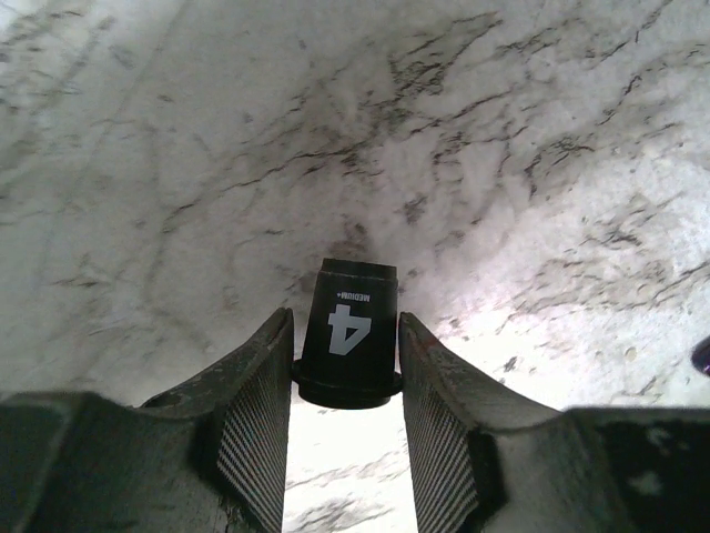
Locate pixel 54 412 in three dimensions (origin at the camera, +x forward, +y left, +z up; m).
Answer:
(0.035, 0.024, -0.012)

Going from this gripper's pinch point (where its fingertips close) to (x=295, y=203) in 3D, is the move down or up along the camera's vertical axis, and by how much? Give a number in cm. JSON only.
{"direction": "up", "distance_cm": 4.1}

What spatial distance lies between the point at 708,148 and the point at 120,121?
0.674 feet

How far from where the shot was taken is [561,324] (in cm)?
16.3

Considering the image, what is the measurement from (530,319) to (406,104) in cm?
9.1

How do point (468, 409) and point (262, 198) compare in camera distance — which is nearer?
point (468, 409)

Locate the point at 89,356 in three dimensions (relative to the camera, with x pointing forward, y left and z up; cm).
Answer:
(16.8, 10.4, -3.5)

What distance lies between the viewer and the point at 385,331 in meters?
0.129

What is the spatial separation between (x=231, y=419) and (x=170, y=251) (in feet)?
0.349

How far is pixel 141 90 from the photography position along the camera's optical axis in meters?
0.148

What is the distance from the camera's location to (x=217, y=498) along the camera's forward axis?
0.217 ft

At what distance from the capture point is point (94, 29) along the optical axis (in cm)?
14.5

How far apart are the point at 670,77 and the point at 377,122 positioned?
0.100 meters

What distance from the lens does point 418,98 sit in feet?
0.485

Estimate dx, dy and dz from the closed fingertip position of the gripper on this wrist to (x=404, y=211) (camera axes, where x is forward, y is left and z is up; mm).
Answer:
(6, -24, 38)

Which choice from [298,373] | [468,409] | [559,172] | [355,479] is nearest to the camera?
[468,409]

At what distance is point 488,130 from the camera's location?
0.150 meters

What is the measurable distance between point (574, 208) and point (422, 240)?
5.5 centimetres

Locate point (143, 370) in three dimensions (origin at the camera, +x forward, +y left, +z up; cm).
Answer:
(16.9, 8.3, -4.0)

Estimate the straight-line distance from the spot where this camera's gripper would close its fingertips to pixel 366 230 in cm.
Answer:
3.4

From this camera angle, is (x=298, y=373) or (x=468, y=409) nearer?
(x=468, y=409)

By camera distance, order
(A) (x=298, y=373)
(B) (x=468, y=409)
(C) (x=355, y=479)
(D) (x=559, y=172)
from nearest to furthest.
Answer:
1. (B) (x=468, y=409)
2. (A) (x=298, y=373)
3. (D) (x=559, y=172)
4. (C) (x=355, y=479)

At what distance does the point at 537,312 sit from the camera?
6.40 inches

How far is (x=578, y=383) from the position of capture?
168 millimetres

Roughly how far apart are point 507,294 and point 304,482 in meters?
0.112

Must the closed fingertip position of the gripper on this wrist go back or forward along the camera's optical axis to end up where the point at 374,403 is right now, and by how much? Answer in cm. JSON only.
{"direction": "back", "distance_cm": 2.3}
